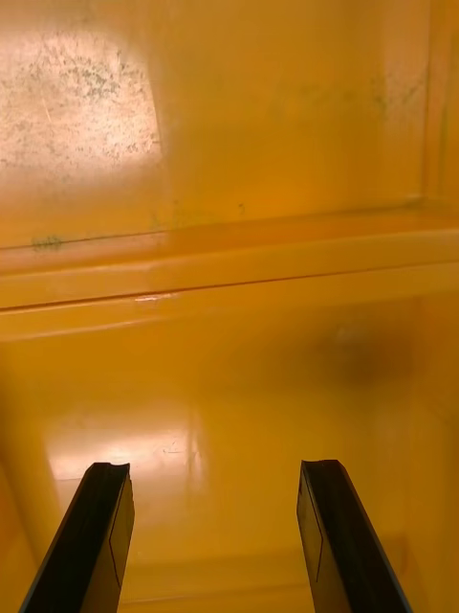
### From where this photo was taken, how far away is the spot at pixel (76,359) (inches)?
9.8 in

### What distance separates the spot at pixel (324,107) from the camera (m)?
0.207 m

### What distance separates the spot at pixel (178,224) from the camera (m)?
0.225 m

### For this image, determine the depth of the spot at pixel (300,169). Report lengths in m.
0.217 m

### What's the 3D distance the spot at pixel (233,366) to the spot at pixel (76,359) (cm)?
10.4 cm

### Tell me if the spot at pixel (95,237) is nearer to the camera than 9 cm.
No

